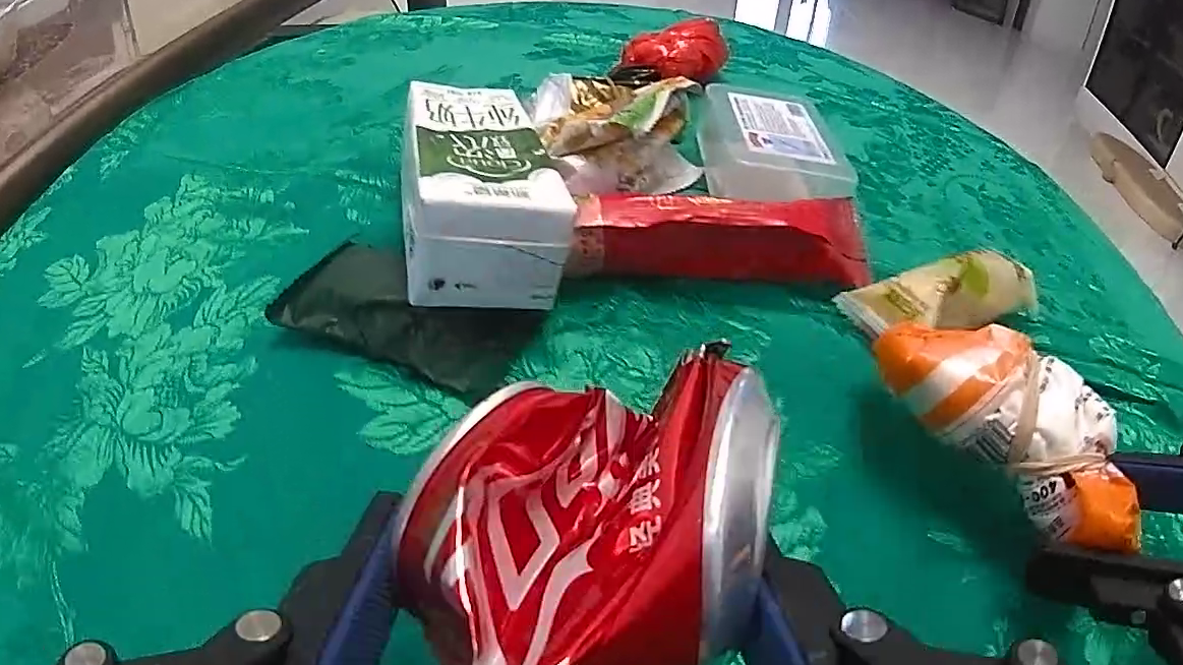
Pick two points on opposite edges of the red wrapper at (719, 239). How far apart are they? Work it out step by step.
Actual span ~ 3.0 cm
Opposite edges: (718, 279), (721, 198)
Span in pixels = sqrt((721 - 718)**2 + (279 - 198)**2) = 81 px
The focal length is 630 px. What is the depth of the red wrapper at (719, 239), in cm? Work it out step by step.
Depth = focal length * actual span / span in pixels = 630 * 3.0 / 81 = 23.3 cm
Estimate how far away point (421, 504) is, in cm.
9.3
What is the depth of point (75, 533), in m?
0.148
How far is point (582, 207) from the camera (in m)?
0.217
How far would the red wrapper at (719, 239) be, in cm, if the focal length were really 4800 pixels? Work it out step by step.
Depth = focal length * actual span / span in pixels = 4800 * 3.0 / 81 = 177.8 cm
